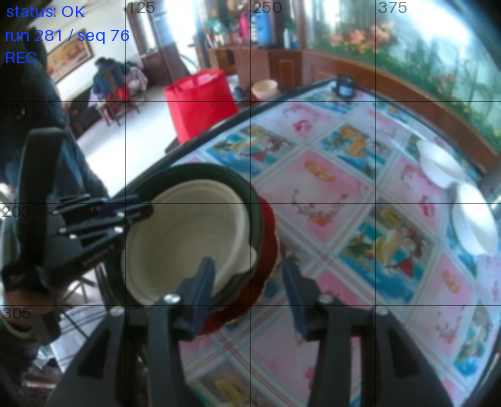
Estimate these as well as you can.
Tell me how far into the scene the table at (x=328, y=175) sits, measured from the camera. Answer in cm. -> 27.6
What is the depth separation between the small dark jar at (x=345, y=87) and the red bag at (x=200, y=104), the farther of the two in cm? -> 16.5
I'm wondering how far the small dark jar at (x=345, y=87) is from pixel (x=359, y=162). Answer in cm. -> 28.6
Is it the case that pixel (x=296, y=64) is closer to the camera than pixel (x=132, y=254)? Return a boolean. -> False
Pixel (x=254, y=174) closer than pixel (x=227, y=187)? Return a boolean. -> False
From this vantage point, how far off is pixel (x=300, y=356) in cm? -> 15.2
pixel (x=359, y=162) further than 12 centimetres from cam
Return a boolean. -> True
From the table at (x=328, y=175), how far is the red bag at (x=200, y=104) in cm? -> 50.9
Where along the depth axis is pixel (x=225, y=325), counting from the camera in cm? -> 18.0
